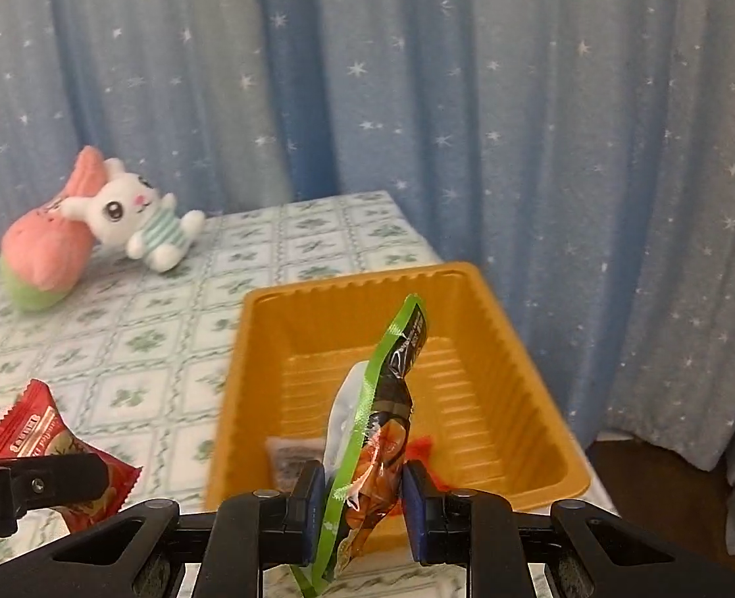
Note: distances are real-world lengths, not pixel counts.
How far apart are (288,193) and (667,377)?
0.978 metres

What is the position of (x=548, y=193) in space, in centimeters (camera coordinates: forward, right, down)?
(83.2, 32.2, -19.4)

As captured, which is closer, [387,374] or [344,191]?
[387,374]

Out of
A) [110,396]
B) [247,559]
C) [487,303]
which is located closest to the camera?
[247,559]

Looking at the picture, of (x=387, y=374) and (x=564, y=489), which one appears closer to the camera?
(x=387, y=374)

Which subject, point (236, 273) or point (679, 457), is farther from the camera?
point (679, 457)

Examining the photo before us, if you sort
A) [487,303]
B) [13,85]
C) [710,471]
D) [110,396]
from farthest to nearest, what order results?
[710,471]
[13,85]
[110,396]
[487,303]

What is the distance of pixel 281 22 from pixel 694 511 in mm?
1429

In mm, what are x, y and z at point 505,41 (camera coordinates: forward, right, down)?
(715, 224, -429)

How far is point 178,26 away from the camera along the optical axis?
0.747m

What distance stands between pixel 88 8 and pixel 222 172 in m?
0.436

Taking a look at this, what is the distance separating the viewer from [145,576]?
6.1 centimetres

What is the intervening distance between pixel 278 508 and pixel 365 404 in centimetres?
4.7

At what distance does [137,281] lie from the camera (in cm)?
63.2

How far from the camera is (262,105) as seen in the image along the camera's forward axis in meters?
0.733

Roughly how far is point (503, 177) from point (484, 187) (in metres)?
0.041

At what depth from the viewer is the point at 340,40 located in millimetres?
745

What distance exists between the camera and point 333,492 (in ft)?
0.384

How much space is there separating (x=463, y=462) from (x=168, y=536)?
0.936ft

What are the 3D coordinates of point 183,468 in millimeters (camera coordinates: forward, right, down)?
(343, -141, 127)

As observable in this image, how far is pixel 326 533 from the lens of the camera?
0.352 ft

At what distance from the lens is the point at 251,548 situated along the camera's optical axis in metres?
0.070

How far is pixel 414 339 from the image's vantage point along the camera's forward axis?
155 mm
